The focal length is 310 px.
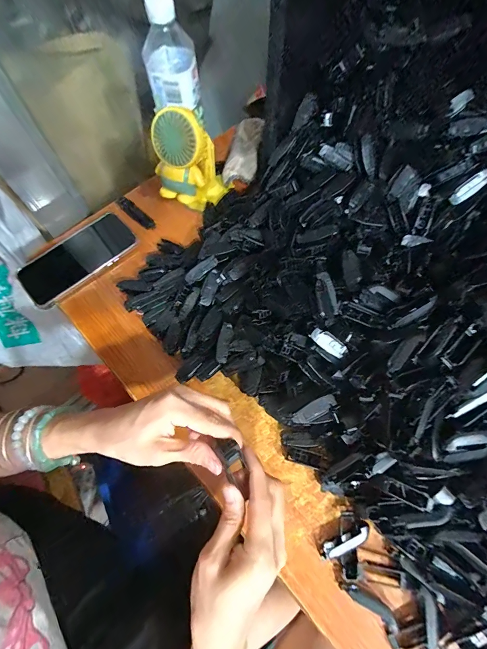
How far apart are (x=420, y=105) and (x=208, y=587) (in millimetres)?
531

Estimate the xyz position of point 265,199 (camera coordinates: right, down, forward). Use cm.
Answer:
(2.9, -16.7, 41.5)

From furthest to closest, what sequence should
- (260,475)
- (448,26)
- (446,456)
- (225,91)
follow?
1. (225,91)
2. (448,26)
3. (446,456)
4. (260,475)

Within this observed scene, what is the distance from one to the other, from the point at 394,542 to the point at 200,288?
13.61 inches

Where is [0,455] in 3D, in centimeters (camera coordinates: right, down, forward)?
(-22.4, 12.0, 28.7)

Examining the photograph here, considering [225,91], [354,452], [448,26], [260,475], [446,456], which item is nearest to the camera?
[260,475]

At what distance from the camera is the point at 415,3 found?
0.358 meters

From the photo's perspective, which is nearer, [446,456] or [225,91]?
[446,456]

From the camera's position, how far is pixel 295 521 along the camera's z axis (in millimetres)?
325

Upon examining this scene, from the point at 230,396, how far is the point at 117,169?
62.7 cm

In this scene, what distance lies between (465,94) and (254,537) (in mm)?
517

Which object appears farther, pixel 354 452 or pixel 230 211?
pixel 230 211

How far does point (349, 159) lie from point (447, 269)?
0.587 ft

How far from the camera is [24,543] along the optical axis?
284 millimetres

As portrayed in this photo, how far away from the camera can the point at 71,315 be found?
445mm

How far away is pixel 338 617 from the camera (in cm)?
29.7

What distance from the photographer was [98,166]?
2.255ft

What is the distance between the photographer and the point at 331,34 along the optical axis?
14.71 inches

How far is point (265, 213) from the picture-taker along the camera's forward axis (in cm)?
40.7

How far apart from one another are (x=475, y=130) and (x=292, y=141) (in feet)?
0.727

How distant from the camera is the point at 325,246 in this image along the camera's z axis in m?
0.367

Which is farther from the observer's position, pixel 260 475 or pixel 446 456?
pixel 446 456

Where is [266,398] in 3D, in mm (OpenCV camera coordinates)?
(27, 86, 363)
